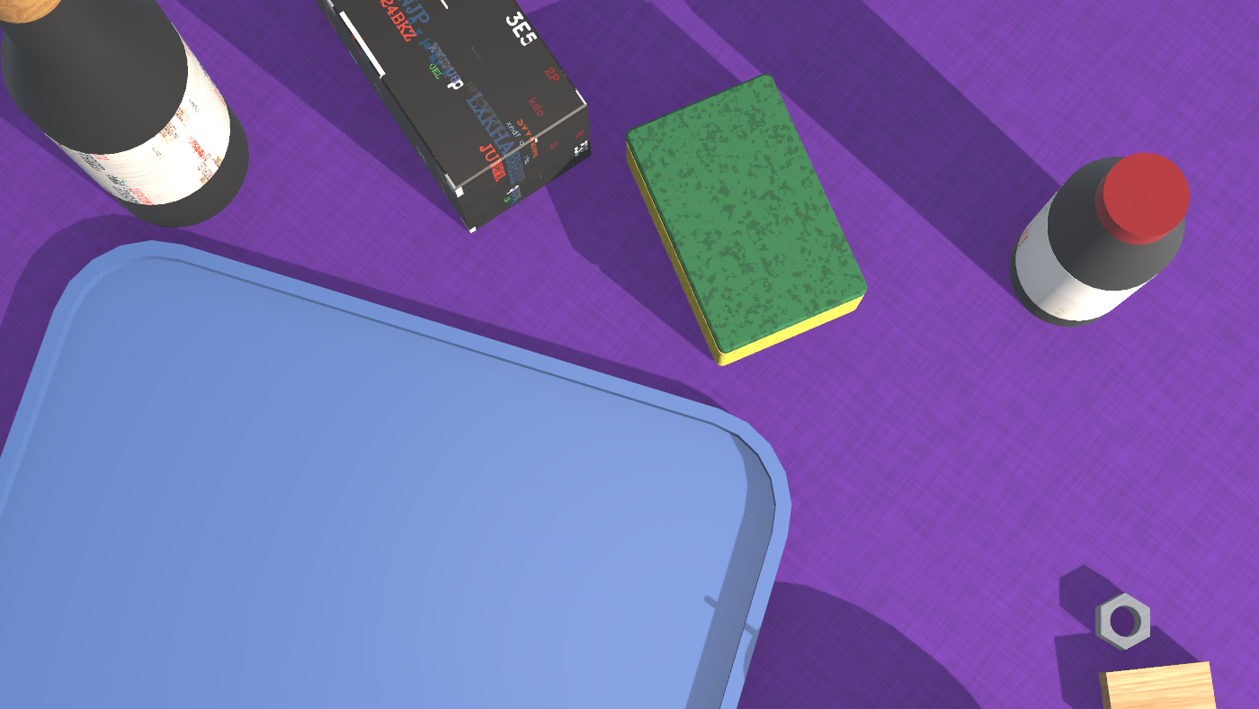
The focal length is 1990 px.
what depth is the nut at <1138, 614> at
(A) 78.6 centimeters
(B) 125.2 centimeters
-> A
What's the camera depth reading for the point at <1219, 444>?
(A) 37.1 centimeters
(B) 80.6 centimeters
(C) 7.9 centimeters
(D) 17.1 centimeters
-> B
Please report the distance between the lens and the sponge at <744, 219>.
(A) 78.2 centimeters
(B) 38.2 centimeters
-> A
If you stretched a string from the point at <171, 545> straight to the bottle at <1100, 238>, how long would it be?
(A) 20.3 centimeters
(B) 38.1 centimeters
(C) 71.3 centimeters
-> B
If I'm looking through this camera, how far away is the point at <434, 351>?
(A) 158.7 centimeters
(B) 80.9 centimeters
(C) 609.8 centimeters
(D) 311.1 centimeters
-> B
